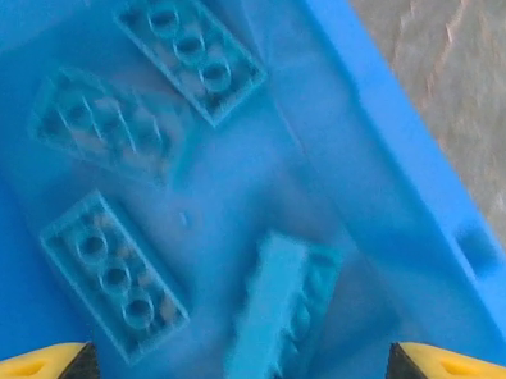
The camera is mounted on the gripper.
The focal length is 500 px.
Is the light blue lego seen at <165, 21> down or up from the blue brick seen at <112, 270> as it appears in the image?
up

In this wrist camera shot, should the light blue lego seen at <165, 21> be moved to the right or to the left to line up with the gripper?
right

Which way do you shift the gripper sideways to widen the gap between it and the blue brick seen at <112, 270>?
right

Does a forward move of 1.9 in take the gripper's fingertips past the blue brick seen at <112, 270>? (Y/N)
N

